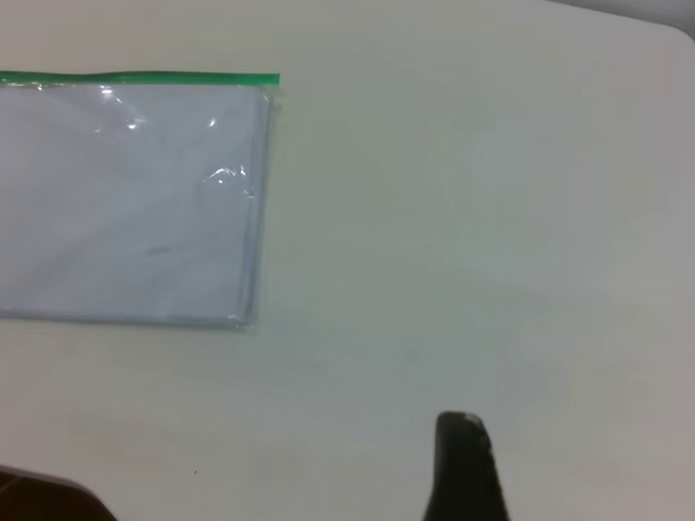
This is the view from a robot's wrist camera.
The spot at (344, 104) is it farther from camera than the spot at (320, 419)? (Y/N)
Y
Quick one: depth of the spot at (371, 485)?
0.452 meters
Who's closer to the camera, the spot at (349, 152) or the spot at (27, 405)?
the spot at (27, 405)
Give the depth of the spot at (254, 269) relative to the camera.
0.530 meters
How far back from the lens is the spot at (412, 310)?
0.522 meters
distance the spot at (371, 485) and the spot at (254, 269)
0.180 meters
